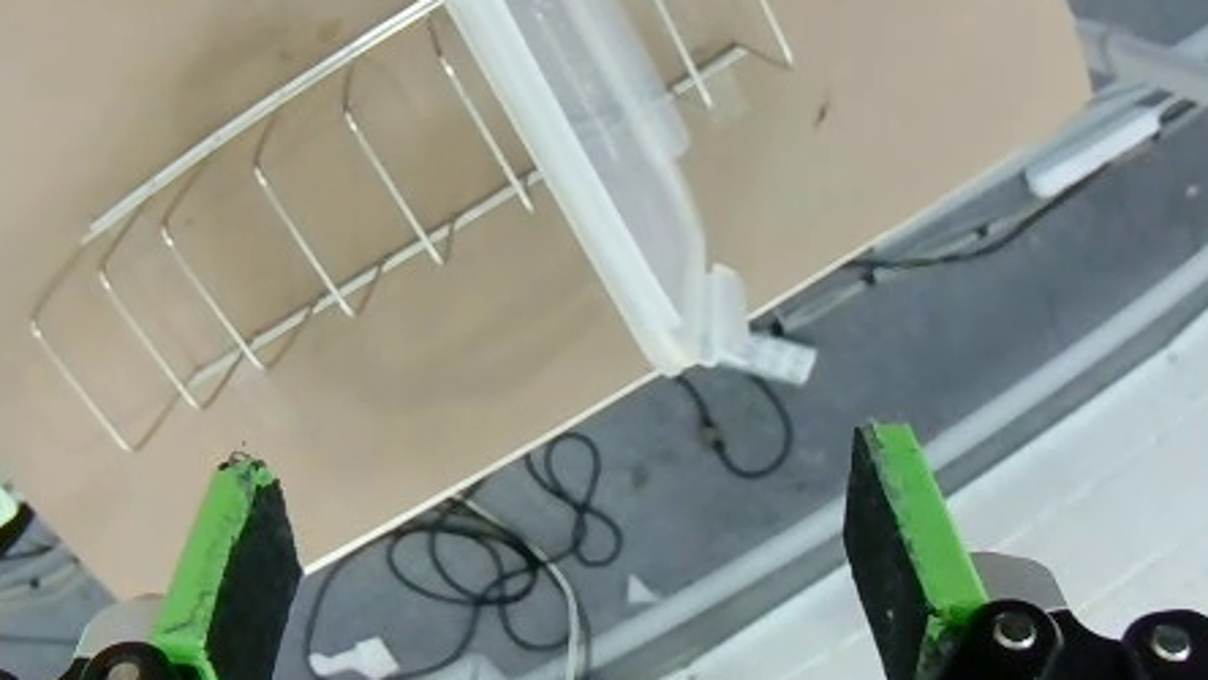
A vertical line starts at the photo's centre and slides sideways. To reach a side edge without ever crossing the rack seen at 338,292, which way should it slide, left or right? right
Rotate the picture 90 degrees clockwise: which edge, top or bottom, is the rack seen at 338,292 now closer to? top
